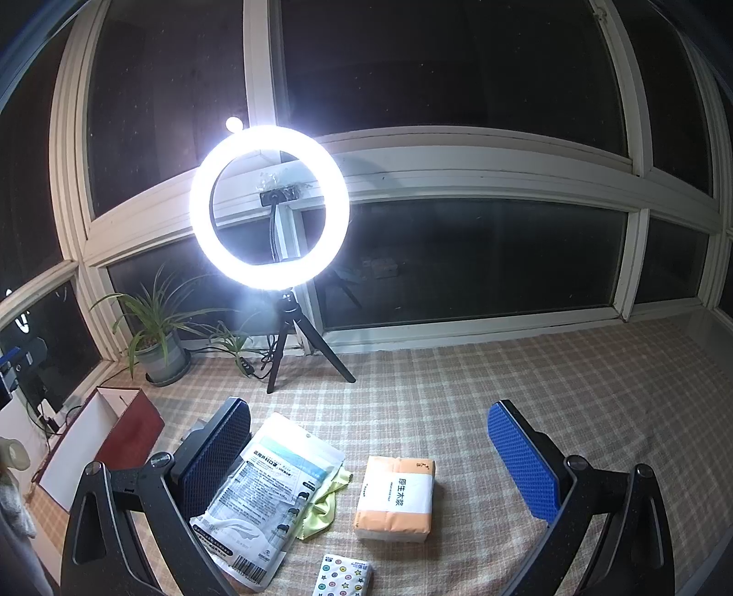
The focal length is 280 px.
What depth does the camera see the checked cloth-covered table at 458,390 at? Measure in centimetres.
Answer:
48.5 centimetres.
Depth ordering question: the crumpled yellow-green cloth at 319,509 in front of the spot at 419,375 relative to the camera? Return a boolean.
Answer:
True
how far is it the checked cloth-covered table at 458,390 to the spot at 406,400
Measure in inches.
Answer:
3.8 inches.
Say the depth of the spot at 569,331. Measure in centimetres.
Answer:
58.6 centimetres.
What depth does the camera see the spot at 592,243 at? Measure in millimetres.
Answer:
540 millimetres.
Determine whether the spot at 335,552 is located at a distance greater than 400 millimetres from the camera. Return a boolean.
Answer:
False
